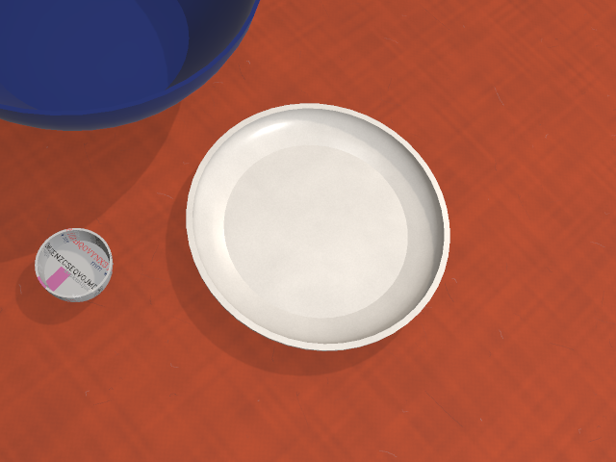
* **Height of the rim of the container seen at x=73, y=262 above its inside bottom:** 11 millimeters
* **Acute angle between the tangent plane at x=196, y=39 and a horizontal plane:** 50 degrees
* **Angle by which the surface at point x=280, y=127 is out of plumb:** 58 degrees
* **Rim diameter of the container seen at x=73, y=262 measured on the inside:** 33 millimeters
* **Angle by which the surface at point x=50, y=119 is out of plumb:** 11 degrees
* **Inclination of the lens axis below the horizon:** 66 degrees
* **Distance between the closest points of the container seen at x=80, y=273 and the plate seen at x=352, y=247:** 37 millimeters
